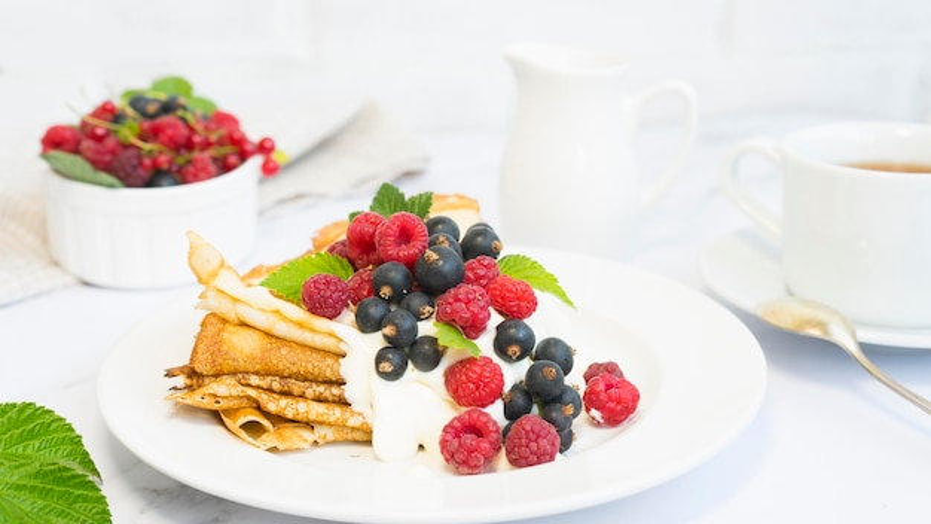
**How broad is the raspberry near (x=470, y=441)?
A) 0.022 m
B) 0.088 m
C) 0.175 m
D) 0.044 m**
A

**What is the longest dimension of the white ceramic bowl?
A) 0.984 m
B) 0.217 m
C) 0.462 m
D) 0.102 m**
D

**Of the raspberry near (x=470, y=441) and the white ceramic bowl, which has the smaller depth?
A) the white ceramic bowl
B) the raspberry**
B

